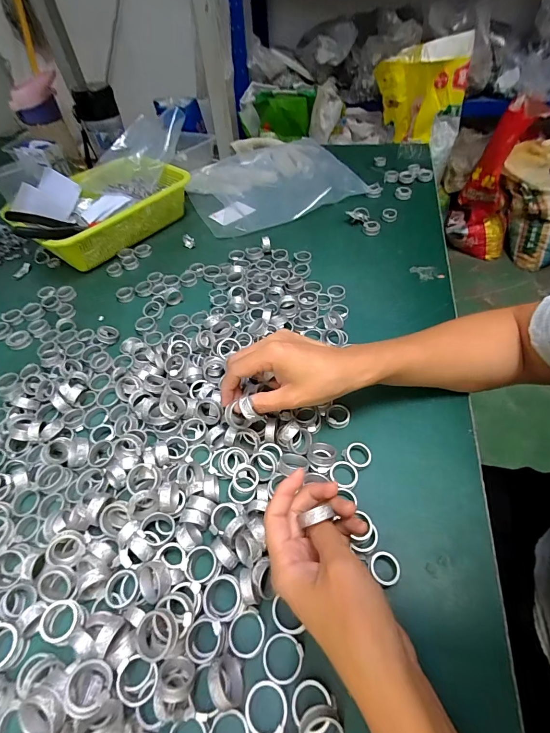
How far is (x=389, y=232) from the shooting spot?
570 mm

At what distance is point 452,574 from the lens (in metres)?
0.283

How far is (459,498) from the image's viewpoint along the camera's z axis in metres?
0.312

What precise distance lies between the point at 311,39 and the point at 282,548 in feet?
7.236

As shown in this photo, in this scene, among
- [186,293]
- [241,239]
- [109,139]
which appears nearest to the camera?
[186,293]

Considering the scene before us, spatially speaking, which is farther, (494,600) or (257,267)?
(257,267)

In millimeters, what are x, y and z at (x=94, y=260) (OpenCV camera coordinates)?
(-288, -170, 564)

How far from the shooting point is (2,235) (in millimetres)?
649

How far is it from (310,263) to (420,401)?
0.259 m

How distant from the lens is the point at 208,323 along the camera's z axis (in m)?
0.446

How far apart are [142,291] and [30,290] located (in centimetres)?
17.5

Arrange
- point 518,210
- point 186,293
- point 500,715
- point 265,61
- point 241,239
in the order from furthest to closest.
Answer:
point 265,61
point 518,210
point 241,239
point 186,293
point 500,715

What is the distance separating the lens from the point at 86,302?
514 millimetres

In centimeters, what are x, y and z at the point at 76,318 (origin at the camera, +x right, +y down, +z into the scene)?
(-27.3, -6.7, 49.0)

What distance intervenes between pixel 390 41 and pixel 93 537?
1.785 metres

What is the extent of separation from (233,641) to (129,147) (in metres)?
0.797

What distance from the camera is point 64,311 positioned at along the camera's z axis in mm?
498

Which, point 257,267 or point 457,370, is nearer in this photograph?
point 457,370

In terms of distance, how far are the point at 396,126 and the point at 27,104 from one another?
1389 mm

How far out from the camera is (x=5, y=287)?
55.2cm

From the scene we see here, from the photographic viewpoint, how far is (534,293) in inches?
65.40

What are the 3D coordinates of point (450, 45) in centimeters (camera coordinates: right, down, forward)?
(60.7, -110.9, 118.8)
